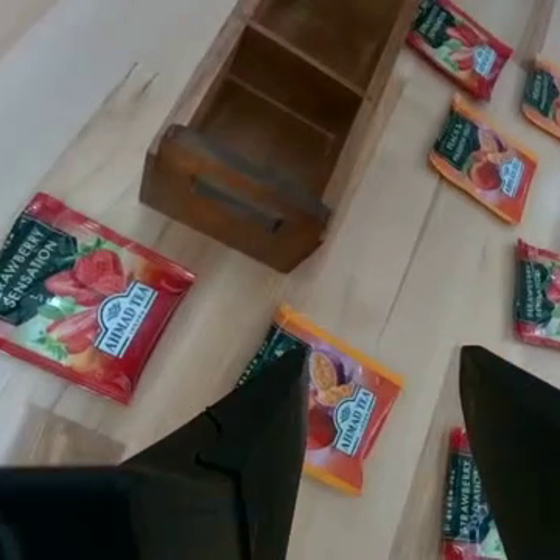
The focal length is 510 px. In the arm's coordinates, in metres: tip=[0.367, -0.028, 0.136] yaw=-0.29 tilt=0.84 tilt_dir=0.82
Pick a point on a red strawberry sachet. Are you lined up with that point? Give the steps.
Red strawberry sachet: at (70, 302)
Going straight down, the gripper lands at: (230, 431)
Gap right in the image ≈ -0.073 m
Gap up in the image ≈ 0.047 m
Image right, in the arm's axes = (cos(yaw), sin(yaw)) = (cos(-0.29), sin(-0.29)) = (0.958, -0.286)
Image up, in the arm's axes = (-sin(yaw), cos(yaw)) = (0.286, 0.958)
Move = gap right × image right + gap up × image up = -0.073 × (0.958, -0.286) + 0.047 × (0.286, 0.958) = (-0.056, 0.066) m
Goal = tip + move = (0.367, -0.028) + (-0.056, 0.066) = (0.311, 0.038) m
Length of the move = √((-0.056)² + 0.066²) = 0.087 m
Lined up (within 0.02 m)? 0.087 ≥ 0.02, so no
